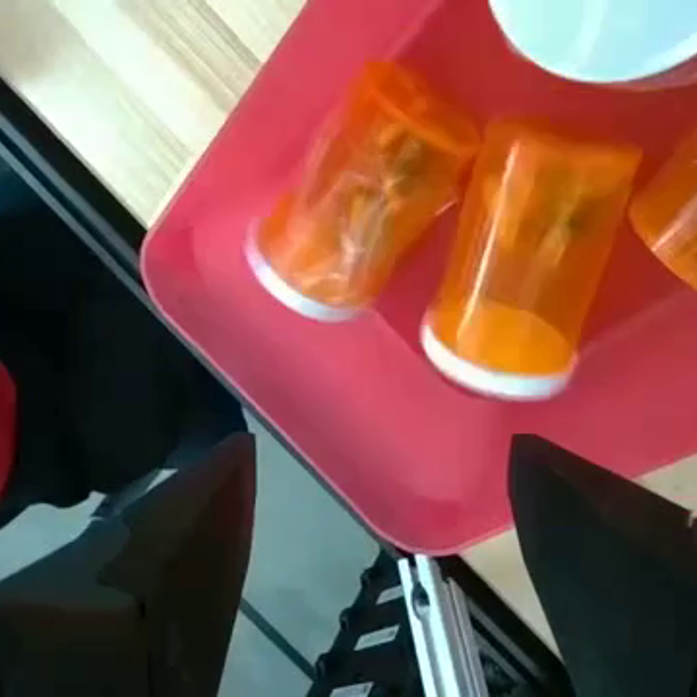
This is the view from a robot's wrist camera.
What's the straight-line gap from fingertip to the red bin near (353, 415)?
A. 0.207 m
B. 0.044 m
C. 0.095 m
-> C
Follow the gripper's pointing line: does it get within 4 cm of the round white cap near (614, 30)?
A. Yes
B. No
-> B
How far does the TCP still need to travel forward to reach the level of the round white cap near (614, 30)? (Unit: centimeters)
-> 1.6 cm.
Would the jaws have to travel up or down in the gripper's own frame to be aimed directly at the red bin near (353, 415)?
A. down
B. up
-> A
